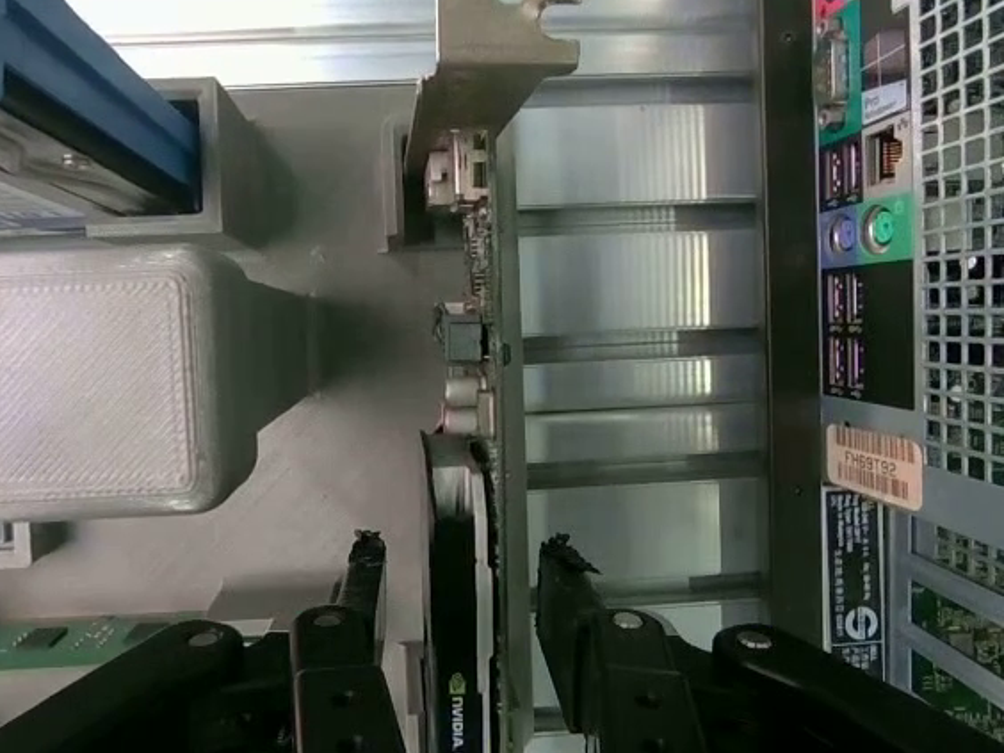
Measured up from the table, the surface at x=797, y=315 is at 1.9 cm.
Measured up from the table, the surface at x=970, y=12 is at 7.3 cm.
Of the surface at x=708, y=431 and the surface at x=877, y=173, the surface at x=708, y=431 is lower.
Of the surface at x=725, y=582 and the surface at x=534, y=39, the surface at x=534, y=39 is higher.
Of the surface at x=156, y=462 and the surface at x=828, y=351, the surface at x=156, y=462 is higher.
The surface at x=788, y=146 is 1.9 cm above the table.
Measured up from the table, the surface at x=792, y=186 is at 1.9 cm.
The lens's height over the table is 21.4 cm.
